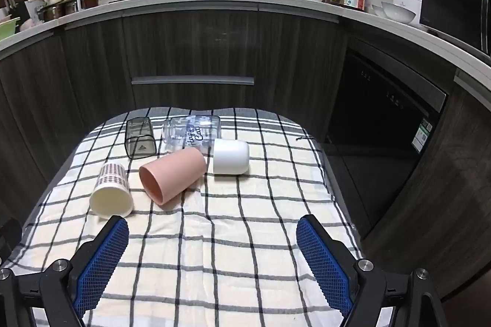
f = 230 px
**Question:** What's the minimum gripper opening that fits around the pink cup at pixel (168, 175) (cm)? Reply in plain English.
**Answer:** The real width of the pink cup at pixel (168, 175) is roughly 6.7 centimetres.

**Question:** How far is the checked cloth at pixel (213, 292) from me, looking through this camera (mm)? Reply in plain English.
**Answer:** The range from the camera to the checked cloth at pixel (213, 292) is 266 millimetres.

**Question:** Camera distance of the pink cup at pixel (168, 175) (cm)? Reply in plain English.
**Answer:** The camera sees the pink cup at pixel (168, 175) at a depth of 36.0 centimetres.

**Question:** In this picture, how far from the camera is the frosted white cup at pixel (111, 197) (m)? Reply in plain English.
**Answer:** In camera coordinates, the frosted white cup at pixel (111, 197) has a depth of 0.336 metres.

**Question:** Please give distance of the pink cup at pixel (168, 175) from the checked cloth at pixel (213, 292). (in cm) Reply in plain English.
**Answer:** Straight-line distance, the pink cup at pixel (168, 175) to the checked cloth at pixel (213, 292): 19.2 centimetres.

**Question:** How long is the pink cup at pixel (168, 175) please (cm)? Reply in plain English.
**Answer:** The maximum extent of the pink cup at pixel (168, 175) is roughly 12.3 centimetres.

